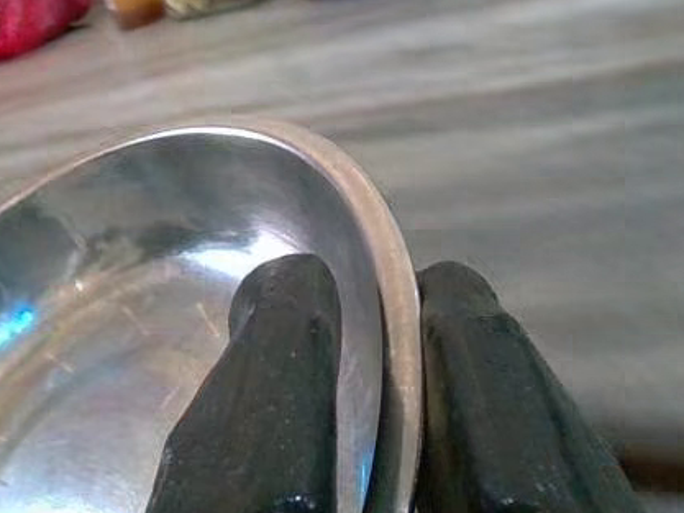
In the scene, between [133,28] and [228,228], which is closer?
[228,228]

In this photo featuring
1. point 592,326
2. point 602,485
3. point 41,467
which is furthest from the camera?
point 592,326

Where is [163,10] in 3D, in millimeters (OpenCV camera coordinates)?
(-169, -232, 617)

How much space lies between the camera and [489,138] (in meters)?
0.289

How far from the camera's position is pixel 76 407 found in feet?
0.541

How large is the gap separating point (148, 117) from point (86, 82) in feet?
0.431

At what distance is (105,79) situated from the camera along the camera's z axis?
0.509 meters

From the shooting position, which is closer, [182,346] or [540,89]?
[182,346]

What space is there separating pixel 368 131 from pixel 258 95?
105 millimetres

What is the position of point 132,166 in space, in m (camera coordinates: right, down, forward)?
(-0.054, -0.023, 0.167)

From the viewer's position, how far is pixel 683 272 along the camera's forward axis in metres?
0.199

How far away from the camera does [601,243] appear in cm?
21.8

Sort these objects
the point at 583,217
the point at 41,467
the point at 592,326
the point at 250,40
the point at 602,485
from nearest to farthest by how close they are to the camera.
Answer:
the point at 602,485 → the point at 41,467 → the point at 592,326 → the point at 583,217 → the point at 250,40

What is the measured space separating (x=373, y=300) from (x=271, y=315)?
2.3cm

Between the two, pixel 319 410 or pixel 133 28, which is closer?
pixel 319 410

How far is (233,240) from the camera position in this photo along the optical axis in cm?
16.5

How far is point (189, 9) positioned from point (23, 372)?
0.479m

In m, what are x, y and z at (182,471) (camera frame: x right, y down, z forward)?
(-0.015, 0.020, 0.060)

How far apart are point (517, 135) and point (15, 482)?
22.6 centimetres

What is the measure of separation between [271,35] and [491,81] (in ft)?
0.697

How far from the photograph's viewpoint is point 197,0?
572mm

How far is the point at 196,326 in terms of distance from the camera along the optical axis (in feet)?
0.533

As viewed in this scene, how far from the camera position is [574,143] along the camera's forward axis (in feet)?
0.883
